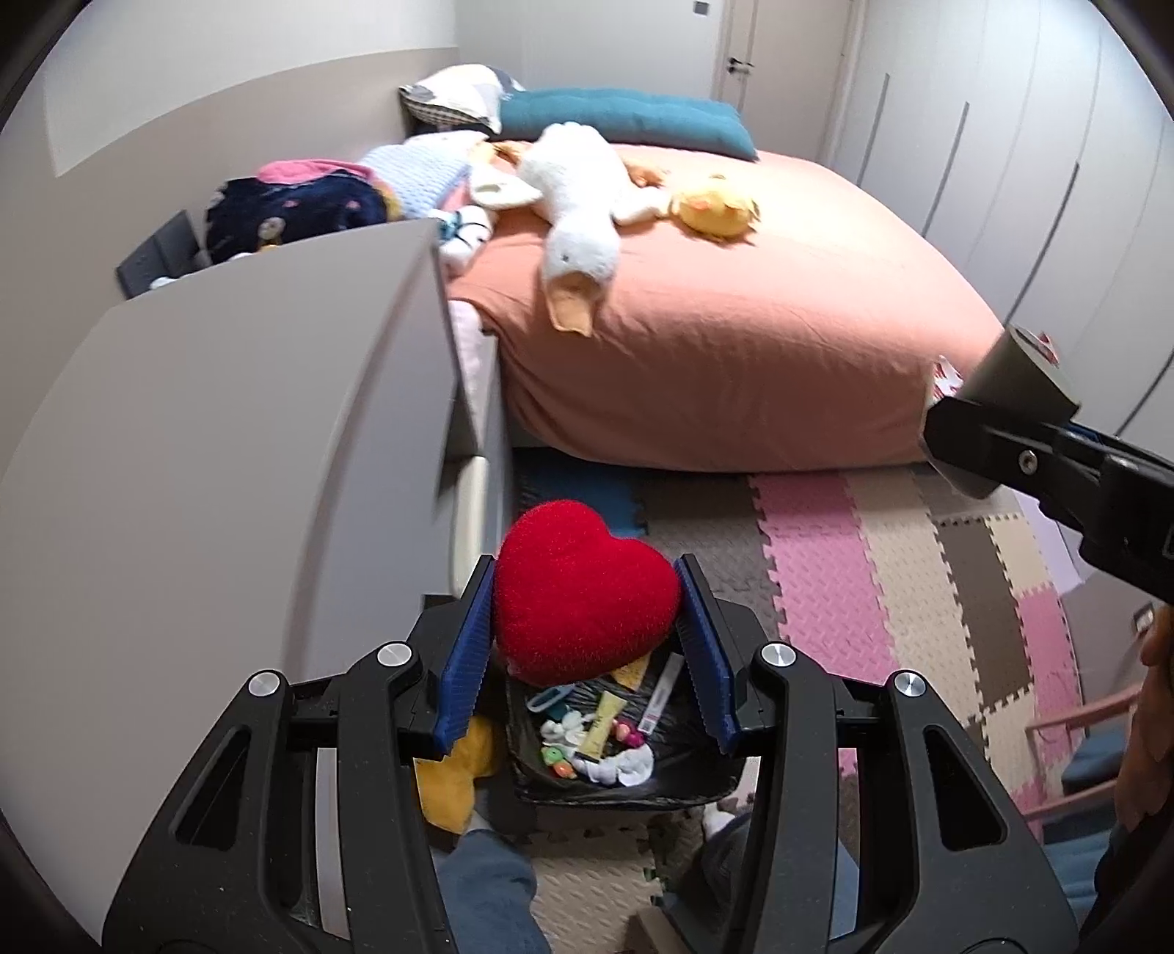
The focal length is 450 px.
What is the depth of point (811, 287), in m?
0.85
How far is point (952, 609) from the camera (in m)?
0.86
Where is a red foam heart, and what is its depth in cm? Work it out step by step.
Location: (584, 595)
Endpoints: (497, 557), (650, 656)
Apparent size = √((650 - 497)² + (656 - 557)²) = 182 px
Physical size ≈ 4.3 cm
Depth = focal length · physical size / apparent size = 450 · 4.3 / 182 = 10.6 cm
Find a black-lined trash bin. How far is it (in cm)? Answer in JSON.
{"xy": [624, 778], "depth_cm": 65.0}
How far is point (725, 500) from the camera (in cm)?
105.5
